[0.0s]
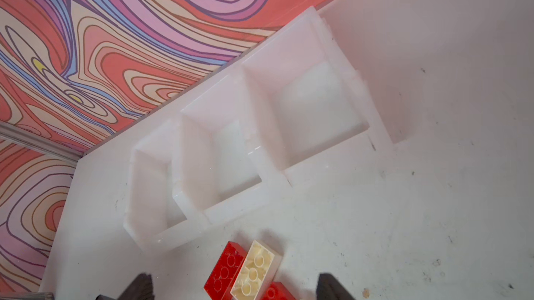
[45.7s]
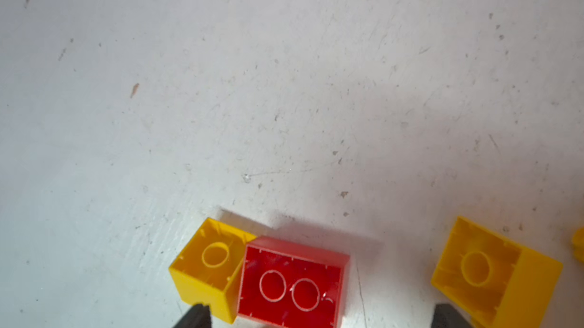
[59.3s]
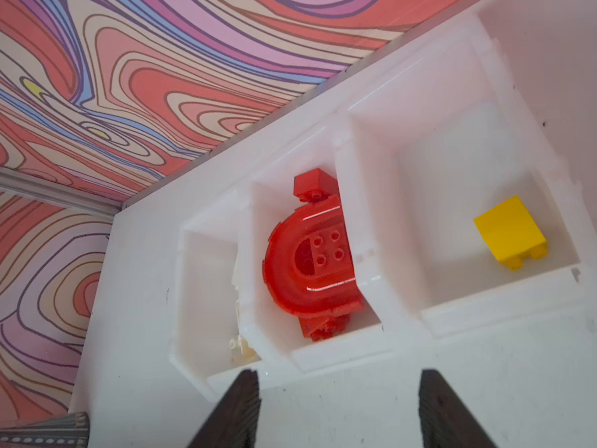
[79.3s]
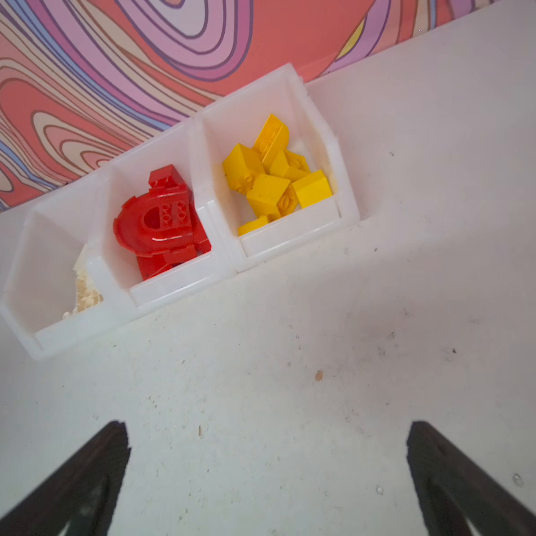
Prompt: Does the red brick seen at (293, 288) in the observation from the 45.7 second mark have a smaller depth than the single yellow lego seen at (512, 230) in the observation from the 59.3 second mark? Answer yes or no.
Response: Yes.

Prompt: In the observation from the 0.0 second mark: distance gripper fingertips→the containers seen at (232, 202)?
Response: 21.8 cm.

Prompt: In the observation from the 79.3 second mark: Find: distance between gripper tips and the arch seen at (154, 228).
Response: 27.1 cm.

